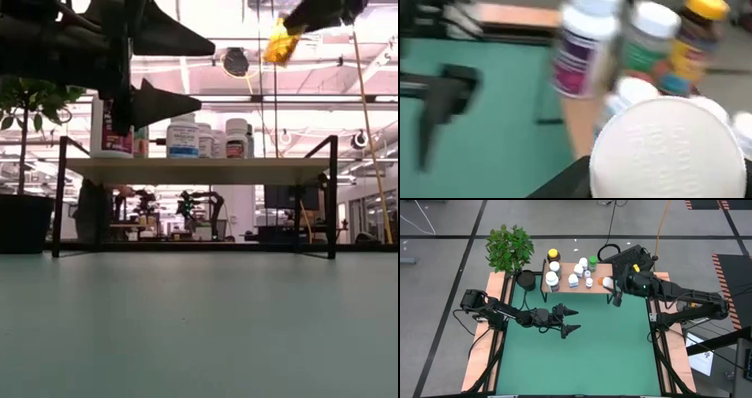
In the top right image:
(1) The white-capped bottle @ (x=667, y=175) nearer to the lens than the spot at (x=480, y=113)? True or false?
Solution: True.
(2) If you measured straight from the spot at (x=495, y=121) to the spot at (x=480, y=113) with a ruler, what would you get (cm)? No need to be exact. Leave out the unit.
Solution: 3
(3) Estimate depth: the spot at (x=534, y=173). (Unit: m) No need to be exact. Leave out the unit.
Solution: 0.48
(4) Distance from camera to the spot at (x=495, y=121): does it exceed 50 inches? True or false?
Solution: False.
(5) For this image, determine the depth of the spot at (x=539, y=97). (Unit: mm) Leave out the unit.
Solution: 591
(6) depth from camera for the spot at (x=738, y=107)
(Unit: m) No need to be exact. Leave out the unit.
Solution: 2.26
